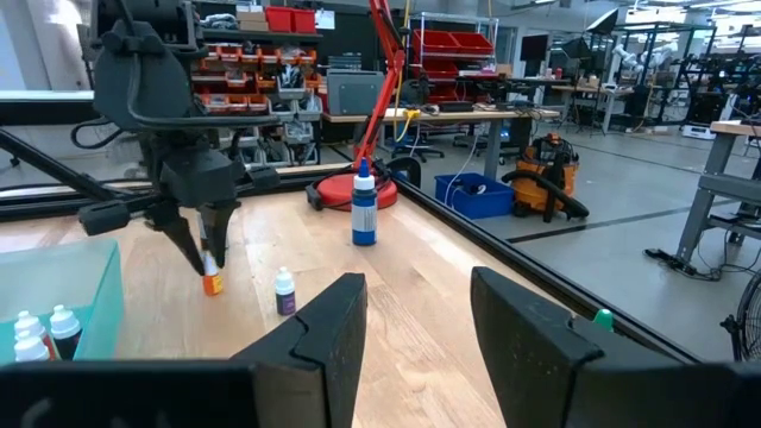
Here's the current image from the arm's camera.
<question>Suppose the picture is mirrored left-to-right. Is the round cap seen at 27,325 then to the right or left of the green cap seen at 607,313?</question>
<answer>right</answer>
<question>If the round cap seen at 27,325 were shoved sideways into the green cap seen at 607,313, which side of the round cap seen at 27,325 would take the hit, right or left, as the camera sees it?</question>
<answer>right</answer>
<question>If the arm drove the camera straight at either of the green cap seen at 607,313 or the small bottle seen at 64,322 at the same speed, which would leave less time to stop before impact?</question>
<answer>the green cap</answer>
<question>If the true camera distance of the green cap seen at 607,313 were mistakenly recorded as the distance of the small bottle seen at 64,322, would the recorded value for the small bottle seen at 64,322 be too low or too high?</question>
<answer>too low</answer>
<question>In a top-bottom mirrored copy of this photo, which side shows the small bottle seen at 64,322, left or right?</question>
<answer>left</answer>
